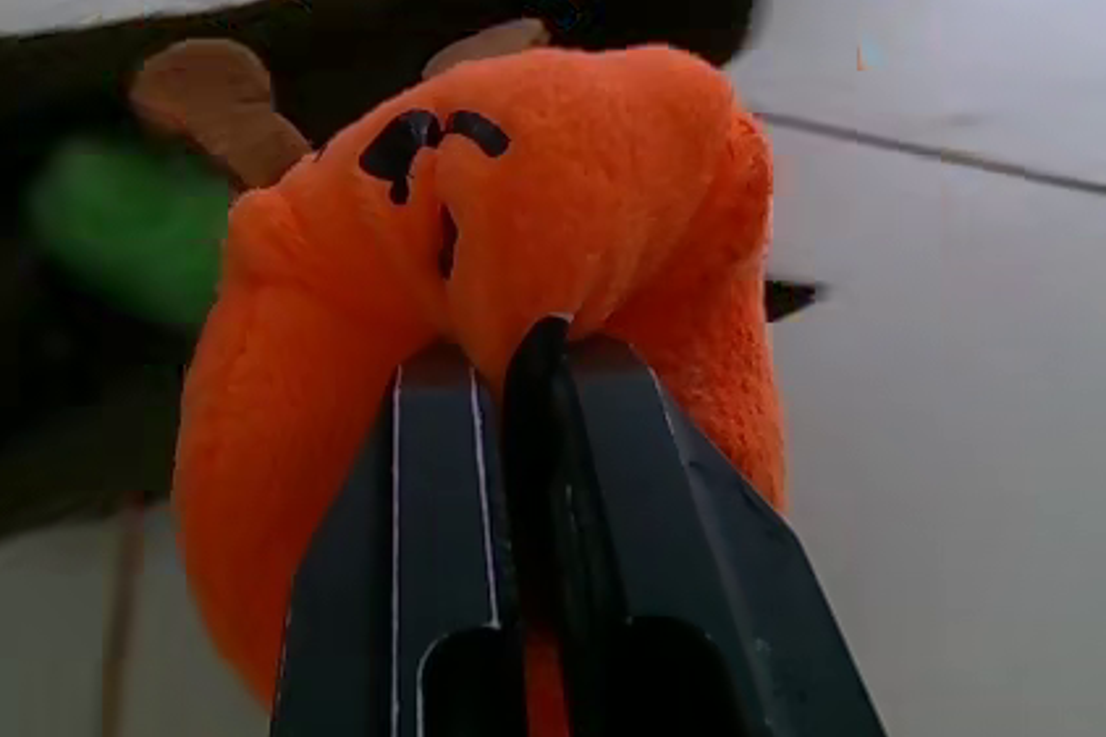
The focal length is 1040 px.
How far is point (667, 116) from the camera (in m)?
0.10
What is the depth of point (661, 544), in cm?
6.4
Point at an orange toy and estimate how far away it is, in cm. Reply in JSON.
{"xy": [546, 182], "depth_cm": 9.3}
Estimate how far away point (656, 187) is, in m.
0.10
